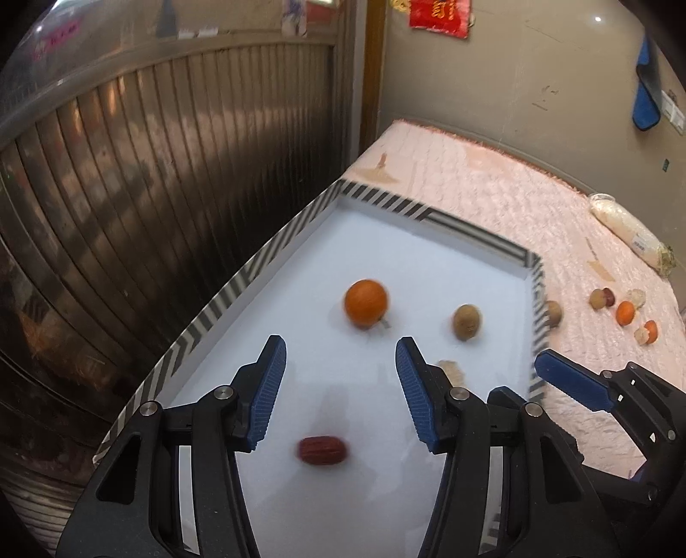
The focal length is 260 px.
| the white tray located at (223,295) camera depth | 16.6 cm |
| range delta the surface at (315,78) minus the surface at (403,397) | 25.6 cm |
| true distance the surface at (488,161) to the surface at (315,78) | 38.7 cm |
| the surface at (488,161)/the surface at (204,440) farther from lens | the surface at (488,161) |
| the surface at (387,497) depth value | 11.4 cm |
